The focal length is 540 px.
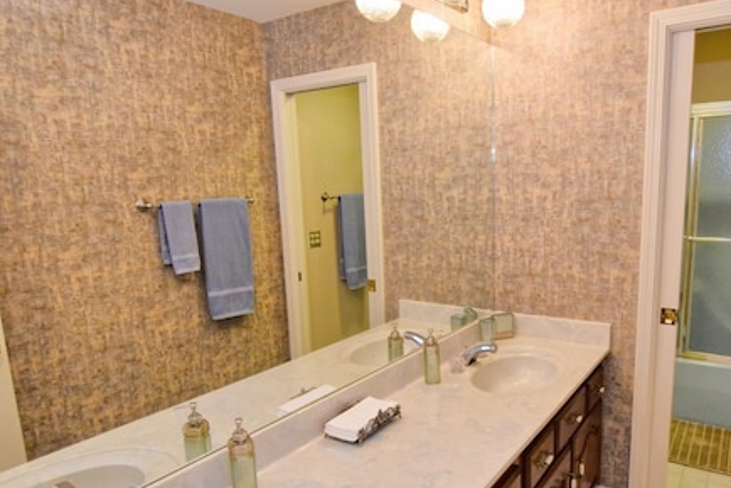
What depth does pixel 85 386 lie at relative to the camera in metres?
1.13

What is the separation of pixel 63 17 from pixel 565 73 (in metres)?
1.76

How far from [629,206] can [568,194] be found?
250 mm

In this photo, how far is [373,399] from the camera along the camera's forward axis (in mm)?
1653

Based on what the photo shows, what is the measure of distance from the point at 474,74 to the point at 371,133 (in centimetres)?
69

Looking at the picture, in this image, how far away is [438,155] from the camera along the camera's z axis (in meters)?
2.25

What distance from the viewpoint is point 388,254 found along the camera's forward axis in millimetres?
1987

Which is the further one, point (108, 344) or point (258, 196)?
point (258, 196)

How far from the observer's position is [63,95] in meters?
1.09

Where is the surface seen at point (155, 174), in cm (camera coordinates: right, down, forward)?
(-45, -15, 125)

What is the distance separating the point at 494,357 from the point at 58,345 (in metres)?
1.58

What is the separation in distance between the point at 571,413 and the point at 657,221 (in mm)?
829

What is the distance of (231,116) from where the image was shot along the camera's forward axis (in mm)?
1403

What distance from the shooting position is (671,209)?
204 centimetres

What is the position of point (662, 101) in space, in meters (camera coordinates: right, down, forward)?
(1.13, -0.54, 1.97)

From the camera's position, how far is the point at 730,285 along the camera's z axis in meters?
3.17

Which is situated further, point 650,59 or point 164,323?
point 650,59

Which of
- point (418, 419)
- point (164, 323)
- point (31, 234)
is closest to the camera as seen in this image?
point (31, 234)

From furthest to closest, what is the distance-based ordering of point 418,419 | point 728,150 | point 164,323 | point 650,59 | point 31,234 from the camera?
point 728,150
point 650,59
point 418,419
point 164,323
point 31,234

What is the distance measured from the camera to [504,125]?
92.6 inches

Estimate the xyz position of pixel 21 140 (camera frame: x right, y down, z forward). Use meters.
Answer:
(-0.59, -0.18, 1.04)

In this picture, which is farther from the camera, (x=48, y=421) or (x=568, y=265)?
(x=568, y=265)

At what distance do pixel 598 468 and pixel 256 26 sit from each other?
7.21ft
